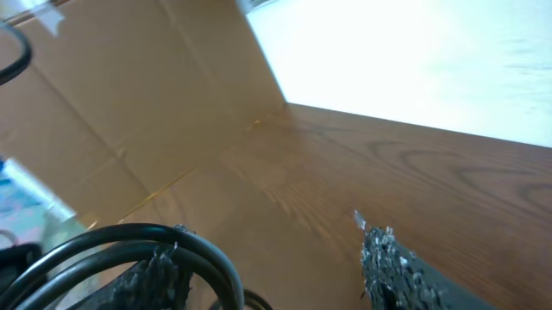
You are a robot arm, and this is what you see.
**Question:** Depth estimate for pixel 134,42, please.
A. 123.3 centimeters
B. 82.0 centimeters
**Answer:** B. 82.0 centimeters

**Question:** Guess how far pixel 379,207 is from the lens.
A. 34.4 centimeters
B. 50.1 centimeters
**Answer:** B. 50.1 centimeters

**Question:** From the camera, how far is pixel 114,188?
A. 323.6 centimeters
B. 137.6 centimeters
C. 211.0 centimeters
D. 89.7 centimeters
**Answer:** D. 89.7 centimeters

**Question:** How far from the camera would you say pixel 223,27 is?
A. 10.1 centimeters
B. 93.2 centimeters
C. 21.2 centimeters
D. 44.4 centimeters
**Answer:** B. 93.2 centimeters

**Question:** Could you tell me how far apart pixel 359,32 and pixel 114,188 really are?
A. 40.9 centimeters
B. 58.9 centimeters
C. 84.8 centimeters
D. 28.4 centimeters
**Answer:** C. 84.8 centimeters

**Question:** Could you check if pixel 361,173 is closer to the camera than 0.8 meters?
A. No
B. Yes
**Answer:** B. Yes

